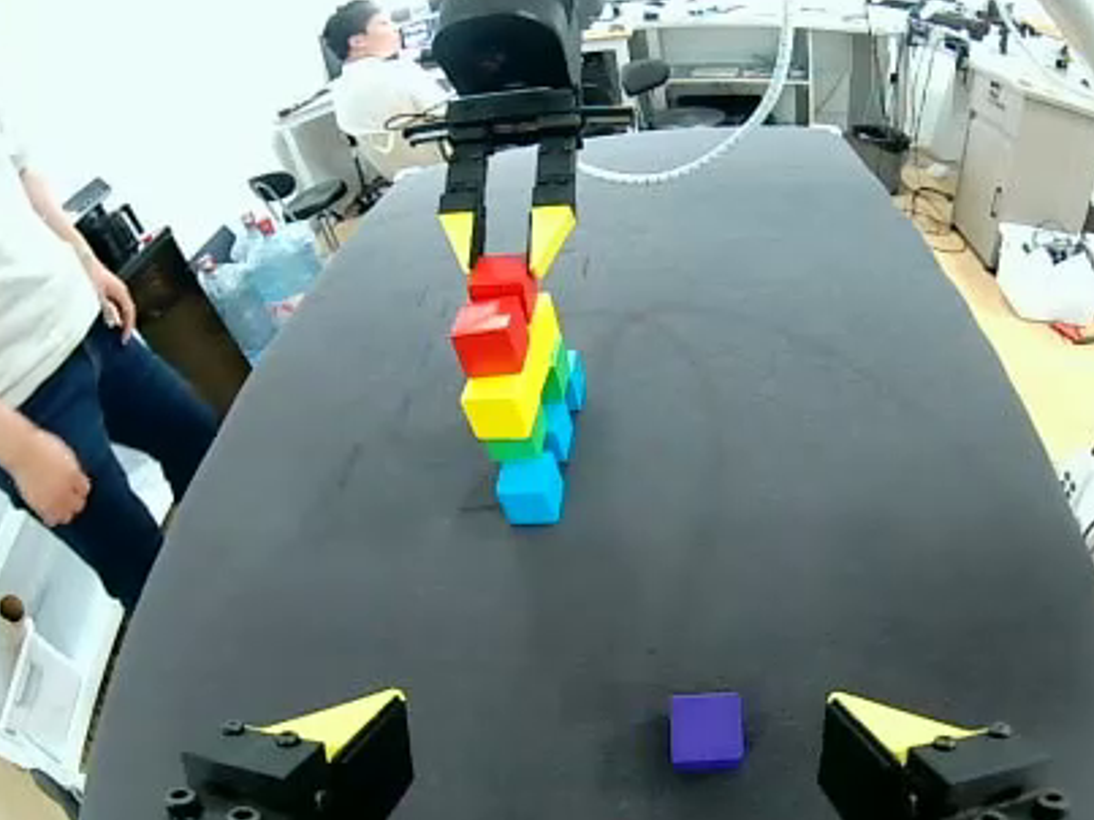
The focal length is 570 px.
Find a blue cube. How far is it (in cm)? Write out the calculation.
Pixel: (527, 487)
Edge pixels: (497, 493), (562, 485)
Size in the image = sqrt((562 - 497)^2 + (493 - 485)^2) = 65 px
Actual size ≈ 3.7 cm
Depth = focal length * actual size / size in the image = 570 * 3.7 / 65 = 32.4 cm
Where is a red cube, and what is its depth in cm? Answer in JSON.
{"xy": [487, 332], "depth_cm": 26.5}
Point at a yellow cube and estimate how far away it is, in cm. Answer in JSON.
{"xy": [498, 405], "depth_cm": 28.1}
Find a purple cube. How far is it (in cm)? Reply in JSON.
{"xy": [704, 718], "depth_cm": 22.9}
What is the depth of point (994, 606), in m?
0.263
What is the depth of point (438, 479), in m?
0.371
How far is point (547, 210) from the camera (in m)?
0.276
